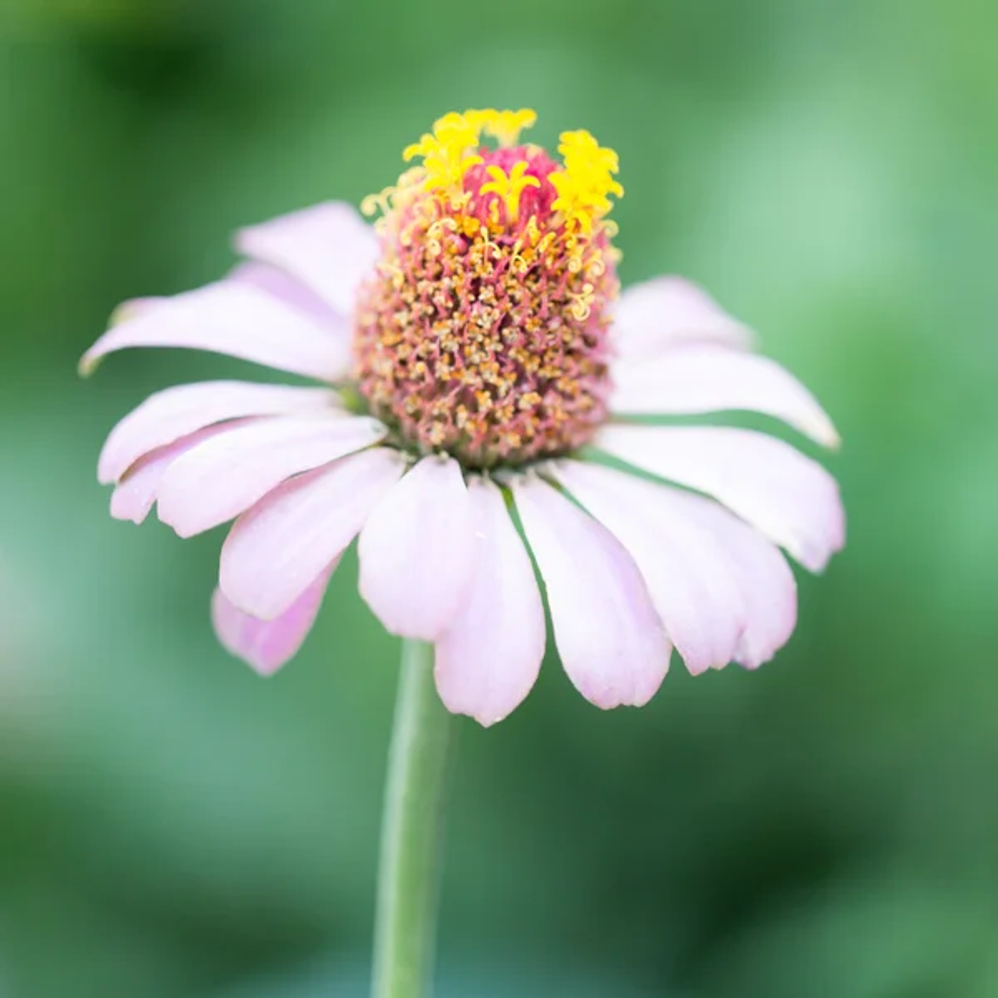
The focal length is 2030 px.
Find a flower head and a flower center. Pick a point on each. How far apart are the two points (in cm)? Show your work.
Flower head: at (483, 436), depth: about 15.1 cm
Flower center: at (491, 295), depth: about 15.2 cm
Offset across the image: about 1.1 cm
Depth offset = 15.2 - 15.1 = 0.1 cm
Total distance = sqrt(offset across the image^2 + depth offset^2) = sqrt(1.1^2 + 0.1^2) = 1.1 cm
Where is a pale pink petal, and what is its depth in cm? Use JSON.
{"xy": [233, 330], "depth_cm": 15.7}
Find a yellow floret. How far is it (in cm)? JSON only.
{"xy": [509, 187], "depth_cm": 15.3}
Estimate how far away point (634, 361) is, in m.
0.169
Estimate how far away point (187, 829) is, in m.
0.196
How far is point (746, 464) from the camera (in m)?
0.152
